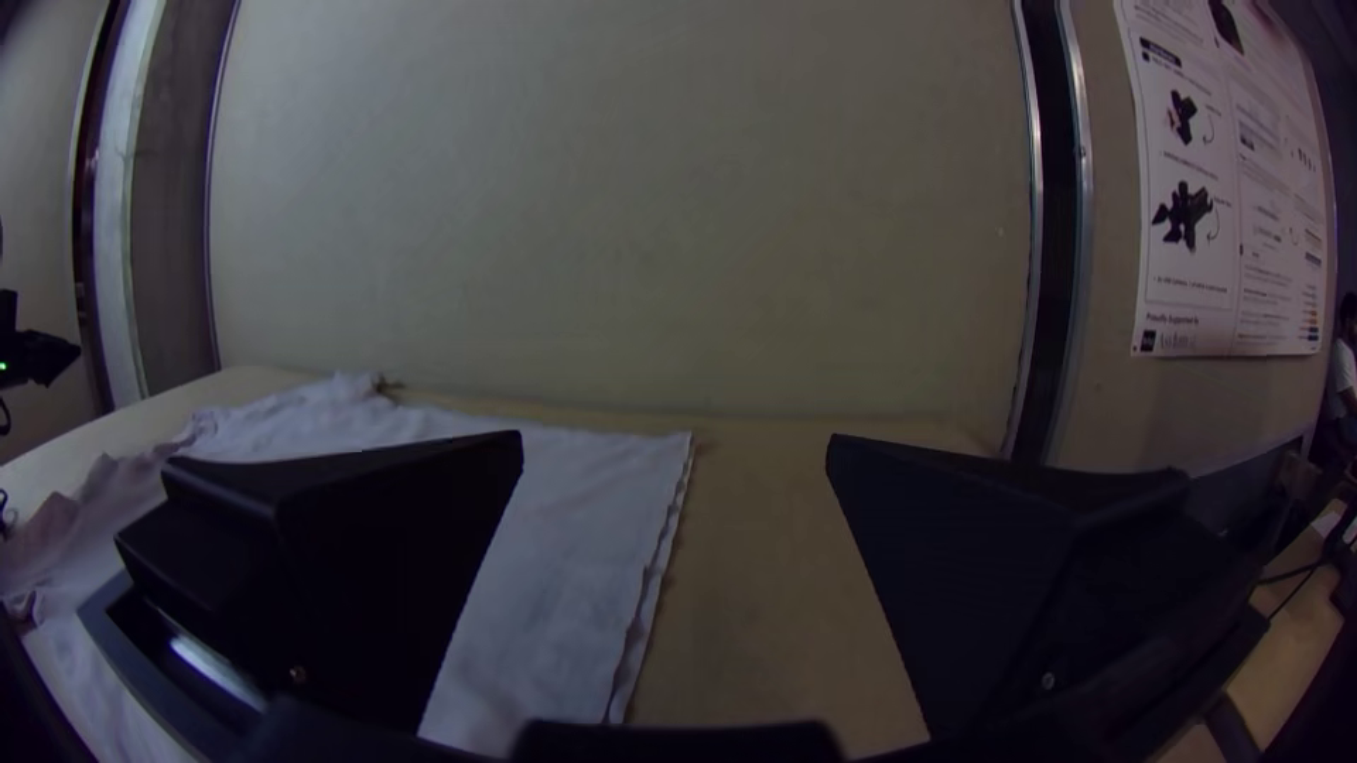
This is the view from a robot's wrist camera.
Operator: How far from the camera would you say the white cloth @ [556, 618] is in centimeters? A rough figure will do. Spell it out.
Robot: Twenty-three centimetres
